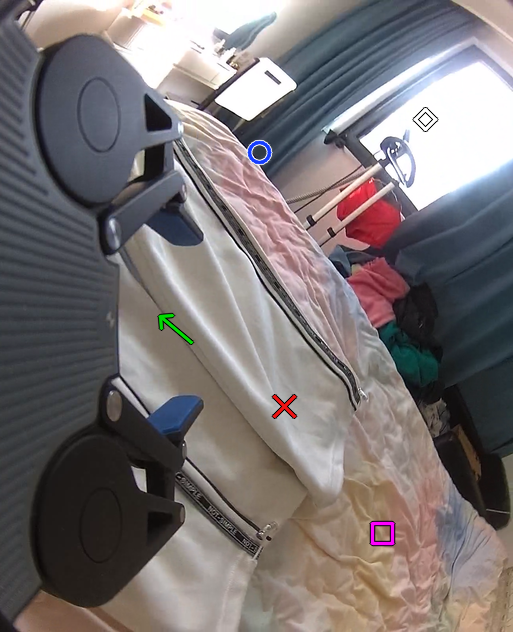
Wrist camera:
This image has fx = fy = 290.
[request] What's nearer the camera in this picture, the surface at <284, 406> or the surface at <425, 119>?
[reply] The surface at <284, 406>
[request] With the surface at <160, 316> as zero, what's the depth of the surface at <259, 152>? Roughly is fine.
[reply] 1453 millimeters
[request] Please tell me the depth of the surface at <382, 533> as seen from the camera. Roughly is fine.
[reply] 363 millimeters
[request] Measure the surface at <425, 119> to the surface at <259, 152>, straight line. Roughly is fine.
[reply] 1145 millimeters
